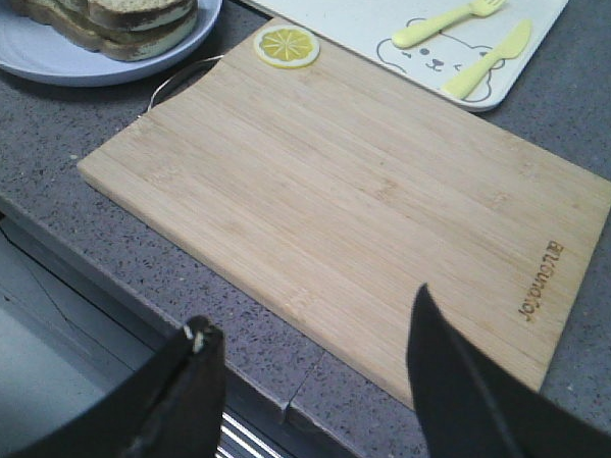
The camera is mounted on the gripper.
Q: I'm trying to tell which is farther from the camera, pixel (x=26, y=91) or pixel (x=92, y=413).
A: Pixel (x=26, y=91) is the farther one.
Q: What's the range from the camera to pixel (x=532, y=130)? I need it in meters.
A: Depth: 0.443 m.
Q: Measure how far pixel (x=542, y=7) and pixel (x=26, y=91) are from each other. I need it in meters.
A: roughly 0.522 m
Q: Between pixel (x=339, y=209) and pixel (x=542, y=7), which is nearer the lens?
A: Pixel (x=339, y=209) is nearer.
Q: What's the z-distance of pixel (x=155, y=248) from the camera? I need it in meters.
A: Depth: 0.338 m.
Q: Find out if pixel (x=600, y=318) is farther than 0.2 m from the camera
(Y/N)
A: Y
